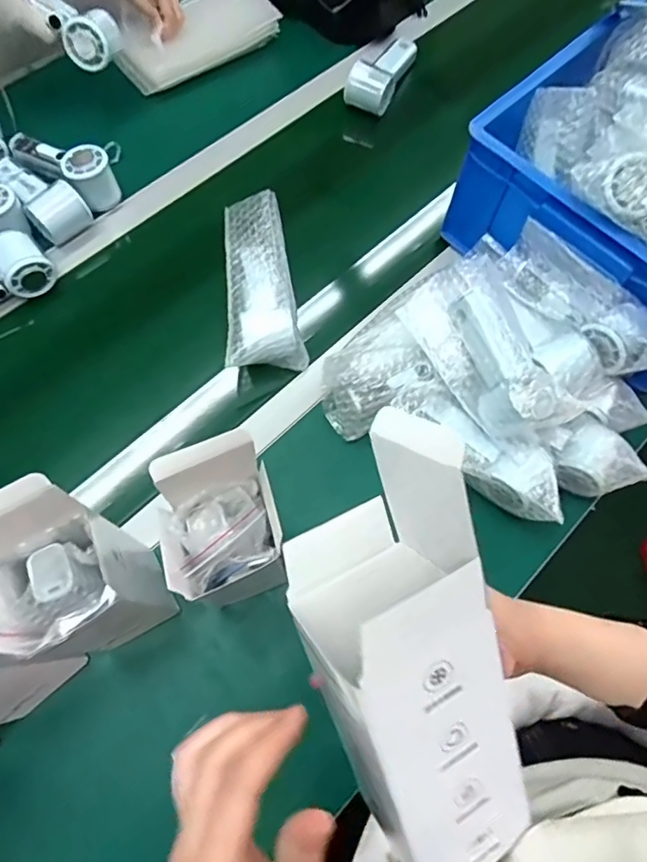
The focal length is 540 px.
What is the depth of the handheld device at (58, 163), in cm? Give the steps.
Endpoints: (14, 135), (120, 202)
Real span ≈ 16.2 cm
Apparent span = sqrt((120 - 14)^2 + (202 - 135)^2) = 125 px
Depth = focal length * real span / apparent span = 540 * 16.2 / 125 = 70.0 cm
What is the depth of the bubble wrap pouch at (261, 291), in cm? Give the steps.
Endpoints: (268, 188), (270, 366)
Real span ≈ 20.7 cm
Apparent span = sqrt((270 - 268)^2 + (366 - 188)^2) = 178 px
Depth = focal length * real span / apparent span = 540 * 20.7 / 178 = 62.8 cm
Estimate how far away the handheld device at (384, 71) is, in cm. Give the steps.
Endpoints: (400, 37), (358, 109)
Real span ≈ 12.1 cm
Apparent span = sqrt((400 - 358)^2 + (109 - 37)^2) = 83 px
Depth = focal length * real span / apparent span = 540 * 12.1 / 83 = 78.7 cm
